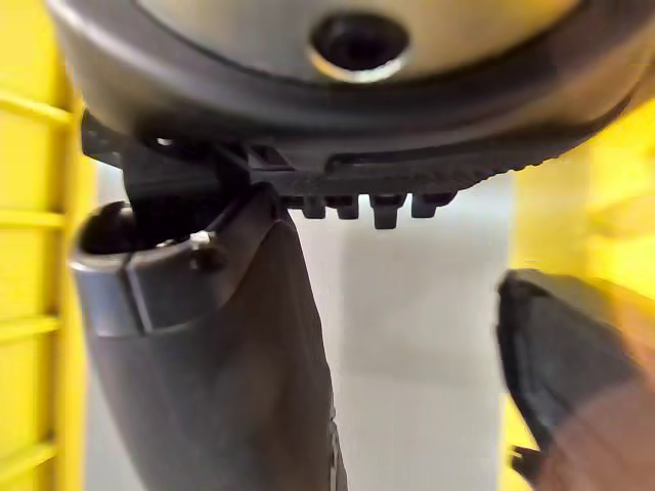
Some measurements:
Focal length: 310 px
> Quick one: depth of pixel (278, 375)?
6.1 cm
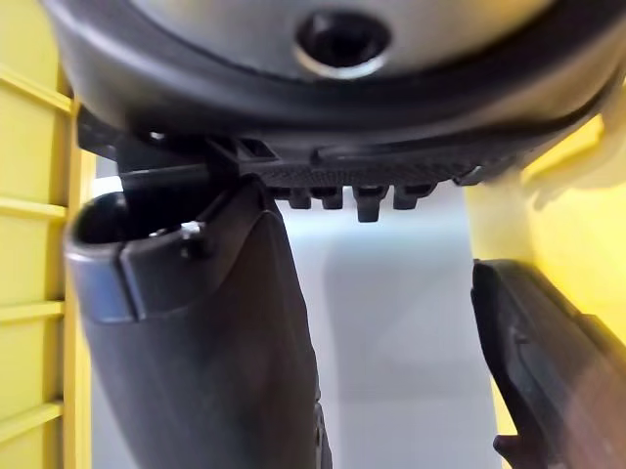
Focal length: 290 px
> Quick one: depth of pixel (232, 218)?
6.2 cm
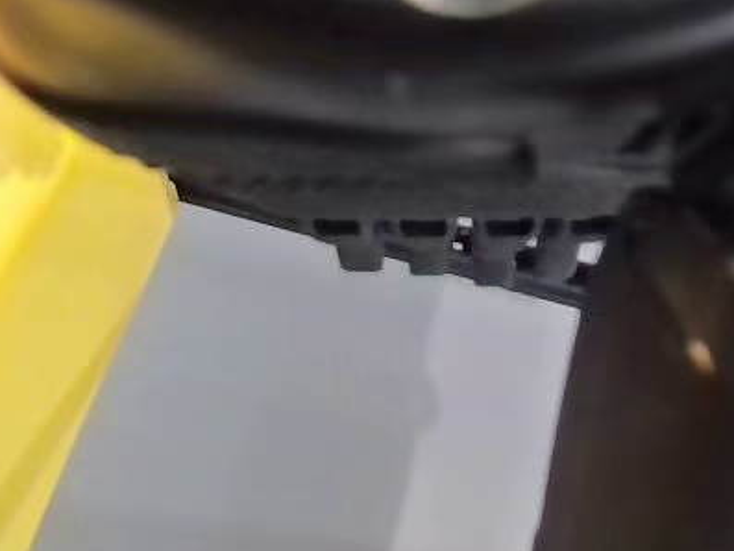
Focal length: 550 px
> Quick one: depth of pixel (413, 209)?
8.4 cm
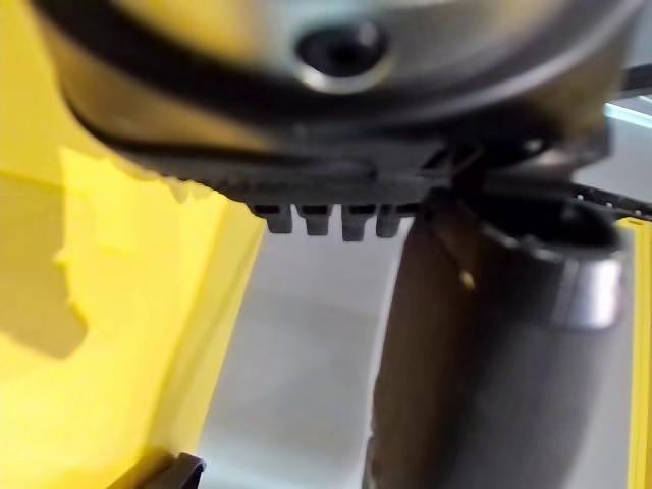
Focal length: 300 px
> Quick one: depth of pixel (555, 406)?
4.4 cm
